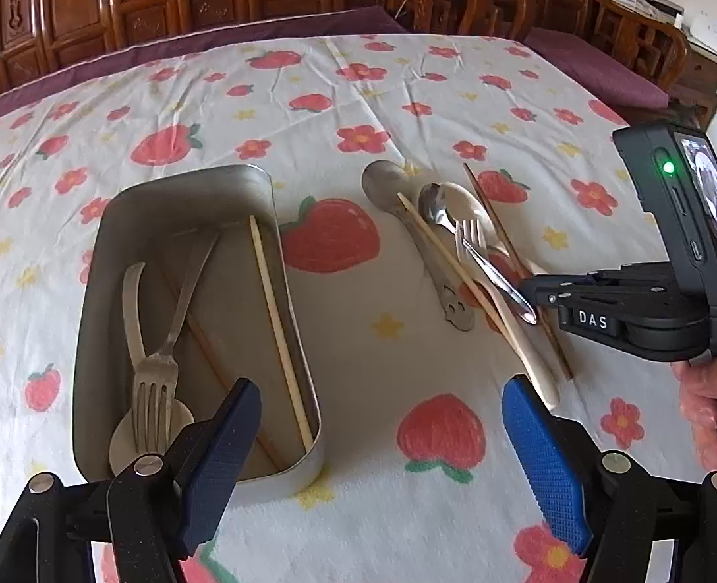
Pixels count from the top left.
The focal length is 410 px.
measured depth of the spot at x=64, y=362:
22.5 cm
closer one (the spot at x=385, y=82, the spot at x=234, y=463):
the spot at x=234, y=463
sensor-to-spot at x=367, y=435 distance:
21.3 cm
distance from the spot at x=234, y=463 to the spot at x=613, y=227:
37.4 cm
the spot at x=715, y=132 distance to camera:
116.1 cm
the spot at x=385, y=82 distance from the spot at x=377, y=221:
27.4 cm
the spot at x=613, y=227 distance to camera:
32.8 cm
